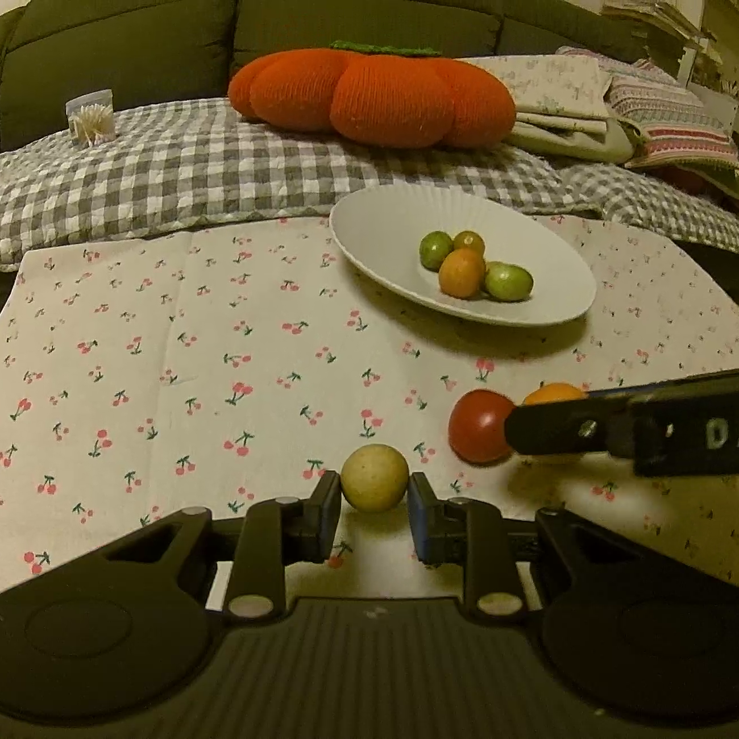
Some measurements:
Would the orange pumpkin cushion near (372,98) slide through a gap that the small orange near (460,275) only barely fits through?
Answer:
No
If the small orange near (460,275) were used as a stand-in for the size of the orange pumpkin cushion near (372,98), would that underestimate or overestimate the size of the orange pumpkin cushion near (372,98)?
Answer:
Underestimate
